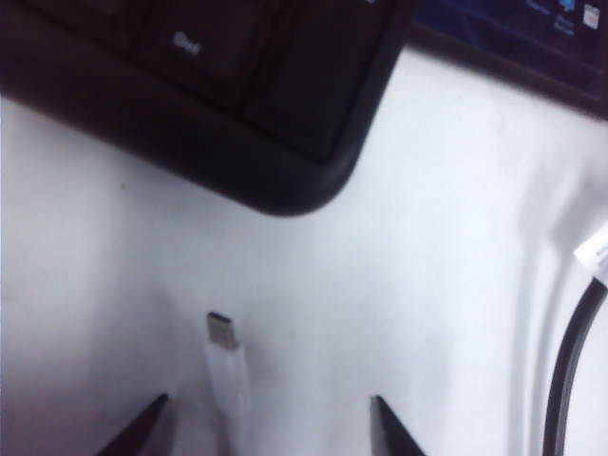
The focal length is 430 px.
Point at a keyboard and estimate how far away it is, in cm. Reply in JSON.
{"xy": [248, 105], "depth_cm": 7.6}
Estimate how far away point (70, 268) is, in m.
0.096
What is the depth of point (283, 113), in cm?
7.9
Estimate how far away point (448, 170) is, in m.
0.144
